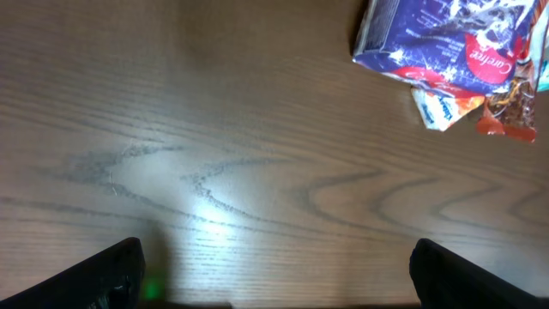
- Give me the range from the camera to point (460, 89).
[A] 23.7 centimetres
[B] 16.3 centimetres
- A
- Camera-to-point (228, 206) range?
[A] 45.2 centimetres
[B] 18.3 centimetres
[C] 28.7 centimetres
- C
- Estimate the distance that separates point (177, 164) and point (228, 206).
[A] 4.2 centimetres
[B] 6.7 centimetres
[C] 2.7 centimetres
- B
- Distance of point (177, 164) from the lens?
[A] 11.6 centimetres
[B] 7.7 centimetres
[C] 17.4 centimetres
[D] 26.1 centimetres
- D
